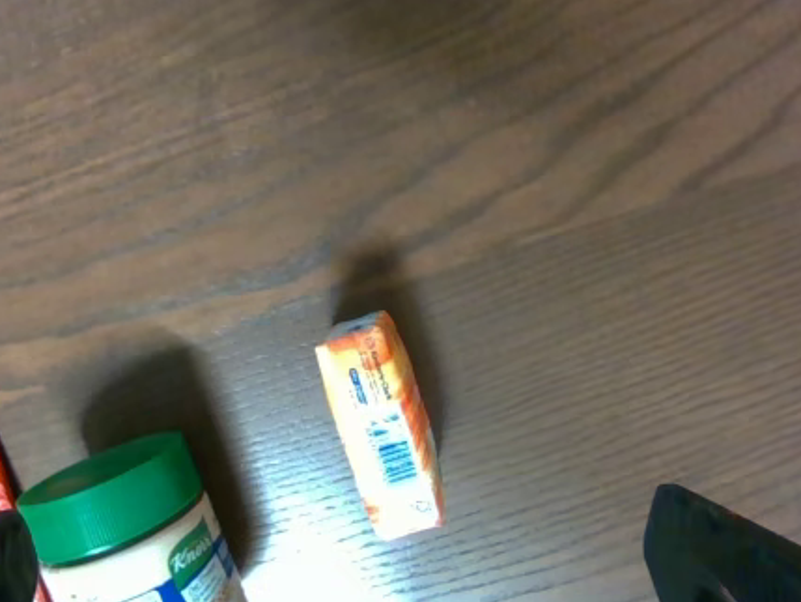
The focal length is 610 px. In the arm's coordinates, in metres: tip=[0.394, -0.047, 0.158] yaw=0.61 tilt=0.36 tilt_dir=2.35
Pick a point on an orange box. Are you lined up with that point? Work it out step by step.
Orange box: at (370, 382)
Spot straight below the gripper: (346, 407)
Error right in the picture ≈ 0.009 m
Error up in the picture ≈ 0.009 m
Picture right, in the arm's axes = (cos(yaw), sin(yaw)) = (cos(0.61), sin(0.61)) = (0.820, 0.573)
Picture up, in the arm's axes = (-sin(yaw), cos(yaw)) = (-0.573, 0.820)
Move = error right * picture right + error up * picture up = 0.009 * (0.820, 0.573) + 0.009 * (-0.573, 0.820) = (0.002, 0.013) m
Target = tip + move = (0.394, -0.047) + (0.002, 0.013) = (0.396, -0.034) m
Length of the move = sqrt(0.002^2 + 0.013^2) = 0.013 m
Lined up (within 0.02 m)? 0.013 < 0.02, so yes
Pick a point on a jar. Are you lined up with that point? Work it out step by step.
Jar: at (137, 567)
Spot straight below the gripper: (346, 407)
Error right in the picture ≈ -0.071 m
Error up in the picture ≈ -0.056 m
Picture right, in the arm's axes = (cos(yaw), sin(yaw)) = (cos(0.61), sin(0.61)) = (0.820, 0.573)
Picture up, in the arm's axes = (-sin(yaw), cos(yaw)) = (-0.573, 0.820)
Move = error right * picture right + error up * picture up = -0.071 * (0.820, 0.573) + (-0.056) * (-0.573, 0.820) = (-0.026, -0.087) m
Target = tip + move = (0.394, -0.047) + (-0.026, -0.087) = (0.368, -0.134) m
Length of the move = sqrt((-0.026)^2 + (-0.087)^2) = 0.091 m
Lined up (within 0.02 m)? 0.091 >= 0.02, so no
